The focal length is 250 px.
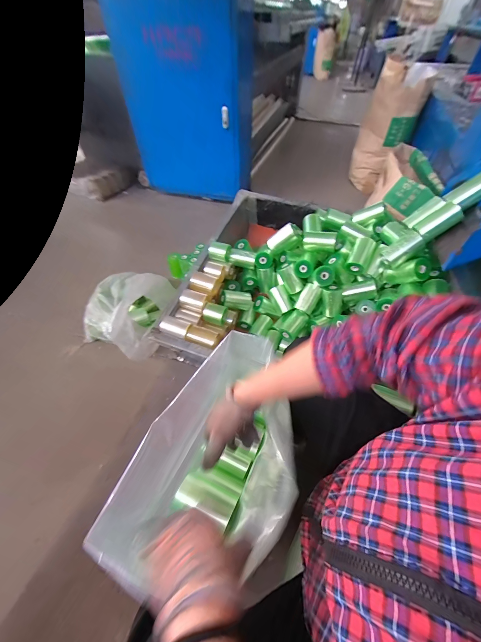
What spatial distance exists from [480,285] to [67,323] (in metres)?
1.50

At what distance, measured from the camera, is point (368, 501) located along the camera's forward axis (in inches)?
7.07

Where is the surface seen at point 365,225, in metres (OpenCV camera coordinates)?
(0.467, -0.348, 0.925)

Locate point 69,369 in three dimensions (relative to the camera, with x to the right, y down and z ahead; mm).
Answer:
(-659, 196, 966)

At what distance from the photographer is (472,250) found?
22.69 inches

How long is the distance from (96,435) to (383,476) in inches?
36.83

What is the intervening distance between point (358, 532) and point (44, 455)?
97.1 centimetres

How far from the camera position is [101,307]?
988mm

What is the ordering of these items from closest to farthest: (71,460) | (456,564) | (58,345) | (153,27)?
(456,564)
(71,460)
(58,345)
(153,27)

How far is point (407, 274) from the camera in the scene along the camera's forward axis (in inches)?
30.17

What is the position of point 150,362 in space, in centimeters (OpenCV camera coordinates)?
(-35.0, 17.0, 97.1)

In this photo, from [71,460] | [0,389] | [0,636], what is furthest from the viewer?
[0,389]

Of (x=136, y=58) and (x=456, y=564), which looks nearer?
(x=456, y=564)

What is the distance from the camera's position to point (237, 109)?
1.42 m

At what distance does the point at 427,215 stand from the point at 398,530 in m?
0.90

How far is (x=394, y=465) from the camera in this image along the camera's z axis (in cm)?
18.5

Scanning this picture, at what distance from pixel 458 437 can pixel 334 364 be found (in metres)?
0.14

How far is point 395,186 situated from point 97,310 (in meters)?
1.26

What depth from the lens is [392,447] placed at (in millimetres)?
200

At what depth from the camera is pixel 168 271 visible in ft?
4.16

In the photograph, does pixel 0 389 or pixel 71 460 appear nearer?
pixel 71 460

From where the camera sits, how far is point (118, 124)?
5.482 ft

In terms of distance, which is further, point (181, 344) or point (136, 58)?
point (136, 58)
